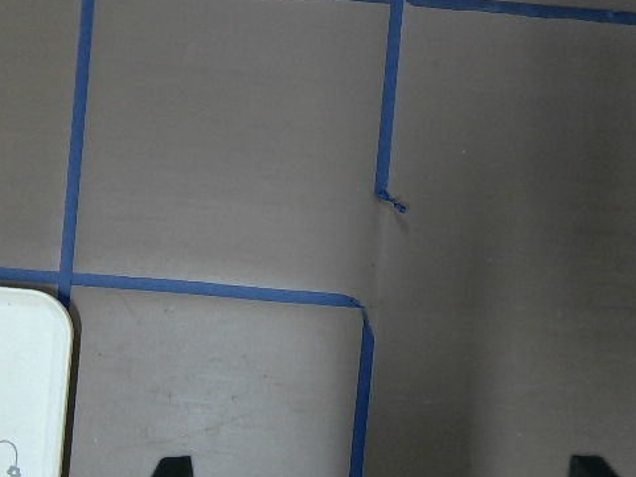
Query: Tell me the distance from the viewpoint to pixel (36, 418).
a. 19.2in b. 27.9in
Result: a
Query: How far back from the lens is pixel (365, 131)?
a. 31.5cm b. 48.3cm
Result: b
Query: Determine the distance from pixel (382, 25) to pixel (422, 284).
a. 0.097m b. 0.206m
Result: b
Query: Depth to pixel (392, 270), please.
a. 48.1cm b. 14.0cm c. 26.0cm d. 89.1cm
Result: a
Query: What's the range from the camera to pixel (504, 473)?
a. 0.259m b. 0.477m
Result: b
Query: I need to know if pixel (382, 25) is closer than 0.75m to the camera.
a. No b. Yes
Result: b
